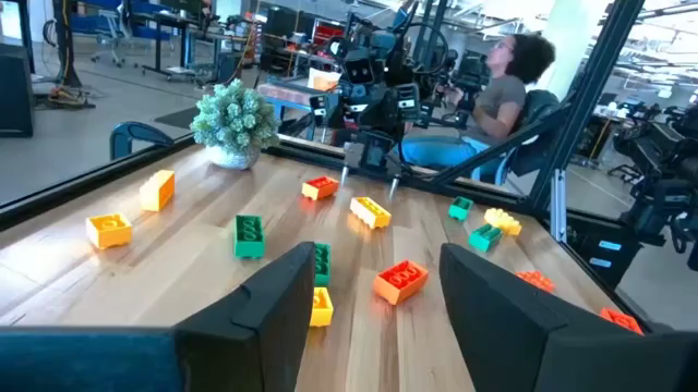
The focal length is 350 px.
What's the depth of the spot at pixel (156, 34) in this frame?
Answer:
About 492.5 centimetres.
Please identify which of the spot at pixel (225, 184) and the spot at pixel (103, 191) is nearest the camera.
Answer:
The spot at pixel (103, 191).
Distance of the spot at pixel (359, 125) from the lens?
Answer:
About 57.5 centimetres.
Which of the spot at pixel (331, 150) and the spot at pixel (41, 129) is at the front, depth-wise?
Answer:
The spot at pixel (331, 150).
